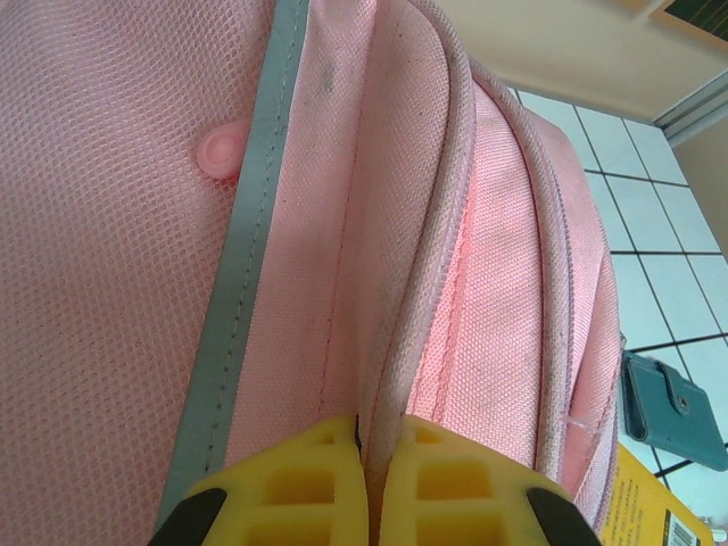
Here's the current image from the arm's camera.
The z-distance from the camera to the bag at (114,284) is 4.3 inches.
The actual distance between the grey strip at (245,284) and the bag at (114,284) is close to 1.3 inches.
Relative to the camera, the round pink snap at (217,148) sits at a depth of 4.6 inches.
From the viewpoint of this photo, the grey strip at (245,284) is 4.3 inches away.
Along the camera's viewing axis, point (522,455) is 4.0 inches out.
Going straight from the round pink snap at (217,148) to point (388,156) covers 1.9 inches.
